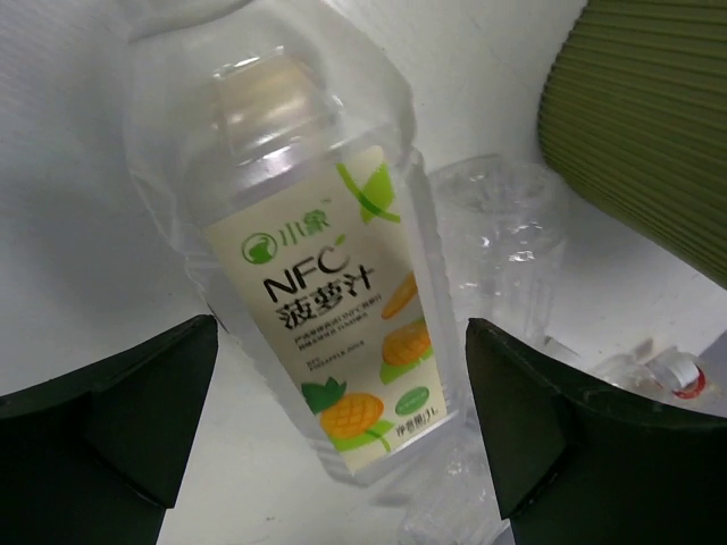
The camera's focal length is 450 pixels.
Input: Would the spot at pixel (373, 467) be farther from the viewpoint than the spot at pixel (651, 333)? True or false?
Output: false
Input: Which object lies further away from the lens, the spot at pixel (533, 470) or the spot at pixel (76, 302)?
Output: the spot at pixel (76, 302)
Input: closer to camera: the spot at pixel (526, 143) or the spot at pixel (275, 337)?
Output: the spot at pixel (275, 337)
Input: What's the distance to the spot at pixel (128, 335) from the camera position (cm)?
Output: about 20.8 cm
